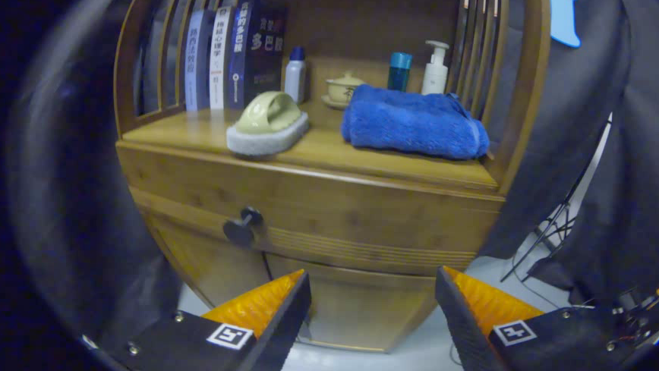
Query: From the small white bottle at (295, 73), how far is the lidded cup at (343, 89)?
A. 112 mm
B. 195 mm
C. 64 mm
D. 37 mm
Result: A
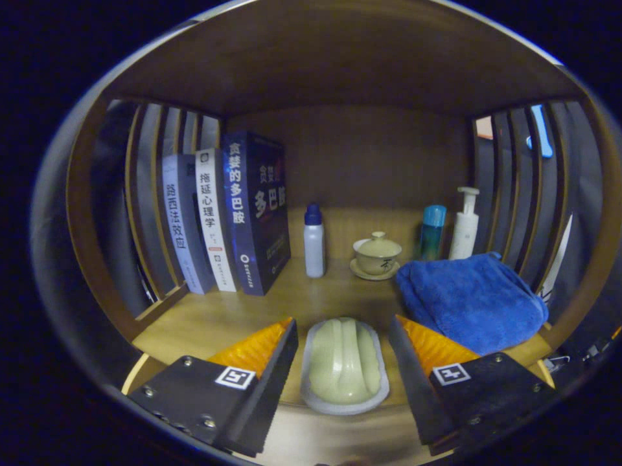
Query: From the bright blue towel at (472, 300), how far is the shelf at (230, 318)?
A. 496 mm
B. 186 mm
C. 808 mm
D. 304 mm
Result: D
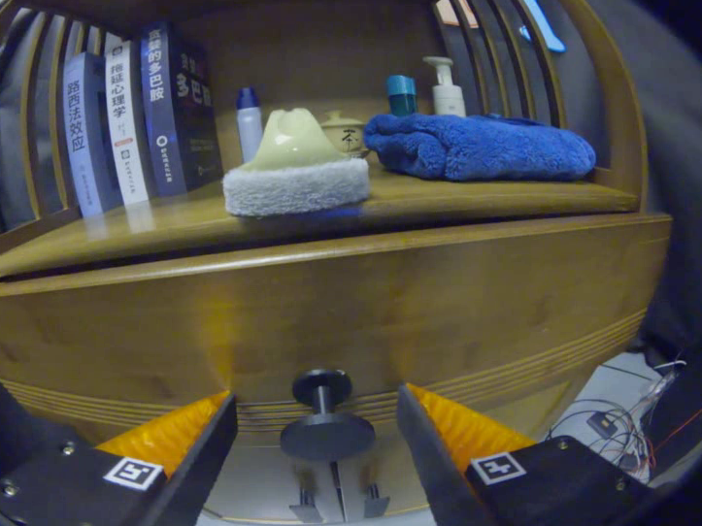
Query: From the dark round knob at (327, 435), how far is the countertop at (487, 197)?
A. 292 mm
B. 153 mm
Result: B
